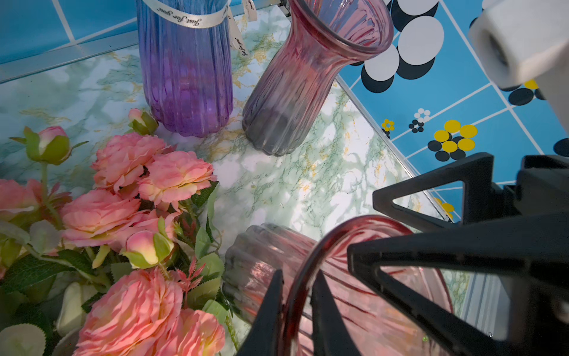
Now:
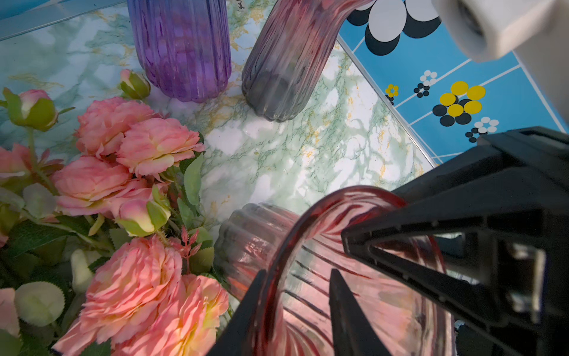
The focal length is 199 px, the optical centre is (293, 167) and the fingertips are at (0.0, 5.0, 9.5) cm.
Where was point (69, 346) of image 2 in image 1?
out of view
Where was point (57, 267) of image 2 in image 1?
[40, 306]
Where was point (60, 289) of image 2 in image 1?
[42, 331]
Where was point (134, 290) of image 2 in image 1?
[133, 326]
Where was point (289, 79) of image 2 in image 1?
[289, 116]
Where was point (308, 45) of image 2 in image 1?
[307, 86]
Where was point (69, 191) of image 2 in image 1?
[75, 224]
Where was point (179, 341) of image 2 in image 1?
out of view
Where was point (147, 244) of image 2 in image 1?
[148, 277]
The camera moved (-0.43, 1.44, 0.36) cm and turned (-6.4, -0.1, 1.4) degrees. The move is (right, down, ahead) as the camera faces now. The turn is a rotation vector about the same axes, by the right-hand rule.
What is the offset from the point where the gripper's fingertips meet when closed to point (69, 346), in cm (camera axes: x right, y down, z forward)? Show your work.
Match in image 1: out of view, so can't triangulate
Estimated depth ≈ 14.7 cm
Right of the camera ≈ -16.6 cm
Down from the camera ≈ 12.3 cm
From the fingertips = (right, down, depth) - fingertips = (-16.6, 12.3, 14.7) - (0.0, 5.0, 9.5) = (-16.6, 7.3, 5.2) cm
Would the fingertips close on that exact spot? no
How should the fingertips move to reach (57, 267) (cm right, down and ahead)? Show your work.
Match in image 1: (40, 306)
Lens distortion: small
Without the rotation = (40, 306) rotated by (6.4, 0.1, -1.4) degrees = (61, 280)
Disparity in y = 280 - 267 = 13 px
Pixels from centre = 280 - 167 = 113 px
Depth = (focal length · move down - pixels from centre · move ahead) / disparity = (199 · 1.44 - 113 · 0.36) / 13 = (286.56 - 40.68) / 13 = 245.88 / 13 = 18.9 cm
Right of the camera ≈ -22.5 cm
Down from the camera ≈ 8.9 cm
From the fingertips = (right, down, depth) - fingertips = (-22.5, 8.9, 18.9) - (0.0, 5.0, 9.5) = (-22.5, 3.9, 9.4) cm
Would the fingertips close on that exact spot? no
